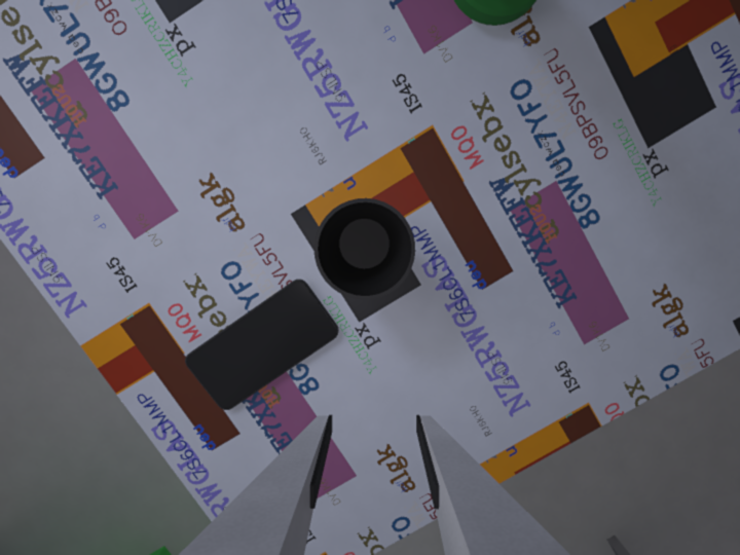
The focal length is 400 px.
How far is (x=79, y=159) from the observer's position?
1.243 ft

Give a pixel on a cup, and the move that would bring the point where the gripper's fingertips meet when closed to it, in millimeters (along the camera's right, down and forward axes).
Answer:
(364, 249), offset (-7, -80, 250)

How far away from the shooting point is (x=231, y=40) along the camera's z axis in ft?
1.203

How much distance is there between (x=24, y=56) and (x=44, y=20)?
0.038 metres

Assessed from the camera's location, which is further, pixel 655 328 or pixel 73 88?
pixel 655 328

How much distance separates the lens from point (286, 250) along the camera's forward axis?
1.293ft

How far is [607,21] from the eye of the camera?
37.0 centimetres

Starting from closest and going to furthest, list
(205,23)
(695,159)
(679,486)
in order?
1. (205,23)
2. (695,159)
3. (679,486)

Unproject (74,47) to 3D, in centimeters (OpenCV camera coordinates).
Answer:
(-27.3, -21.2, 36.5)

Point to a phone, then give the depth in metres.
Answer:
(262, 344), 0.399 metres

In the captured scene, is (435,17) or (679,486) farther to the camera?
(679,486)

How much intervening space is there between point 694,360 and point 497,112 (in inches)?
13.06

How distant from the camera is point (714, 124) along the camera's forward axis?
0.385 meters

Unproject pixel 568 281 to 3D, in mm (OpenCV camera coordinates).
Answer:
(203, 4, 404)

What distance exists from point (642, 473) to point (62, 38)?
1868 mm

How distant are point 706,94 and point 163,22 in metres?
0.517

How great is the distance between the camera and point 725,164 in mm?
390

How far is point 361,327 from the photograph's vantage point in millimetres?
406

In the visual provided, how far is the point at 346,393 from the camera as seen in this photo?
1.364 ft
